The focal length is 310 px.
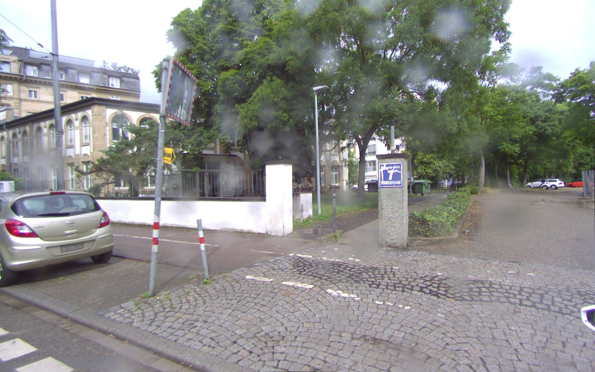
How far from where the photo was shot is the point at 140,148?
19337mm

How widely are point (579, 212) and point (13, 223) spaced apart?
1719 cm

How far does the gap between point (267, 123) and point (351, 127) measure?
4614mm

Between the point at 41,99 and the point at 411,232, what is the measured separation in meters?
53.8

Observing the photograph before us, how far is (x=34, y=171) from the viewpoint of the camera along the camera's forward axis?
28764 mm

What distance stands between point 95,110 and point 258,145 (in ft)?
46.6

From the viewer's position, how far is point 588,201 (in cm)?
1711

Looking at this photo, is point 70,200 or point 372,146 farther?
point 372,146

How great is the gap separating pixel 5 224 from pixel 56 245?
72 cm

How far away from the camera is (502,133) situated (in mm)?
27918

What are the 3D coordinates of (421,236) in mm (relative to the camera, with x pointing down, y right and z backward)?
(1004, 2649, -6612)

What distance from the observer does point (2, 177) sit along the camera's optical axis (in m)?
16.9

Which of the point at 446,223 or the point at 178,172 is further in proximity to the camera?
the point at 178,172

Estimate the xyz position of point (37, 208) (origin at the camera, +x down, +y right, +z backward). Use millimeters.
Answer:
(322, -4249, -4952)

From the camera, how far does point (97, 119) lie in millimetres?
23352

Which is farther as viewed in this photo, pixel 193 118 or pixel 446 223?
pixel 193 118

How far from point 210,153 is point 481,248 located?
2332 centimetres

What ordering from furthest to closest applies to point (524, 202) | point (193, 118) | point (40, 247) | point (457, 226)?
point (193, 118) → point (524, 202) → point (457, 226) → point (40, 247)

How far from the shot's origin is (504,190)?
2883 centimetres

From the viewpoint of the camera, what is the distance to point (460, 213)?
398 inches

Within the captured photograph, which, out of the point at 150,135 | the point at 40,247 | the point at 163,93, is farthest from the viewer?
the point at 150,135

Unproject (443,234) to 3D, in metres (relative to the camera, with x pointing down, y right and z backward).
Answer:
(0.98, 3.18, -6.74)

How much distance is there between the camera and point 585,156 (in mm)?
59480
